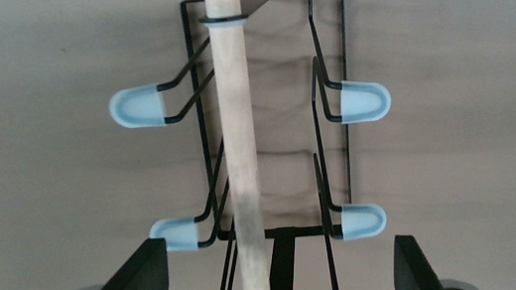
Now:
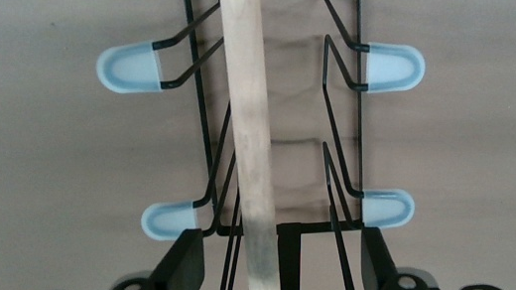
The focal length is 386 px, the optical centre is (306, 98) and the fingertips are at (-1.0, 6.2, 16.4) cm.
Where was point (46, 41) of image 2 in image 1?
[57, 65]
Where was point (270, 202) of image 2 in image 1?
[259, 219]
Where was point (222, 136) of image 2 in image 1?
[220, 152]
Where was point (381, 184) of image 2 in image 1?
[368, 190]
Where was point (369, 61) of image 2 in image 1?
[342, 97]
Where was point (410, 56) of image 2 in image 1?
[378, 92]
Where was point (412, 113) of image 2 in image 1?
[395, 125]
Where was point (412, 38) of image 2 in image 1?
[393, 56]
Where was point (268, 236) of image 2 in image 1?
[258, 248]
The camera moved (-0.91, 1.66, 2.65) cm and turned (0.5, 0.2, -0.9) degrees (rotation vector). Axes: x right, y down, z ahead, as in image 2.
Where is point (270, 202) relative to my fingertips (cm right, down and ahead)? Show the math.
In image 1: (259, 219)
Lens distortion: small
Without the rotation = (259, 219) rotated by (-0.5, -0.2, 0.9) degrees = (256, 222)
Shift in y = 222 - 202 = 20 px
Pixels from centre = 222 - 98 = 124 px
Depth = (focal length · move down - pixels from centre · move ahead) / shift = (386 · 1.66 - 124 · 2.65) / 20 = (640.76 - 328.6) / 20 = 312.16 / 20 = 15.6 cm
Right of the camera = (x - centre x) · depth / focal length = (270 - 306) · 15.6 / 386 = -1.5 cm
Down from the camera = (y - centre y) · depth / focal length = (202 - 98) · 15.6 / 386 = 4.2 cm
From the fingertips = (right, down, depth) - fingertips = (-1.5, 4.2, 15.6) - (-1.0, 6.2, 16.4) = (-0.5, -2.0, -0.8) cm
Between the fingers? no
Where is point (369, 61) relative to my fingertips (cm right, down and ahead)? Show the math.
In image 1: (342, 97)
Lens distortion: small
Without the rotation = (342, 97) rotated by (-0.5, -0.2, 0.9) degrees = (341, 101)
Shift in y = 101 - 61 = 40 px
Pixels from centre = 101 - 98 = 3 px
Depth = (focal length · move down - pixels from centre · move ahead) / shift = (386 · 1.66 - 3 · 2.65) / 40 = (640.76 - 7.95) / 40 = 632.81 / 40 = 15.8 cm
Right of the camera = (x - centre x) · depth / focal length = (369 - 306) · 15.8 / 386 = 2.6 cm
Down from the camera = (y - centre y) · depth / focal length = (61 - 98) · 15.8 / 386 = -1.5 cm
From the fingertips = (right, down, depth) - fingertips = (2.6, -1.5, 15.8) - (-1.0, 6.2, 16.4) = (3.6, -7.7, -0.6) cm
Between the fingers? no
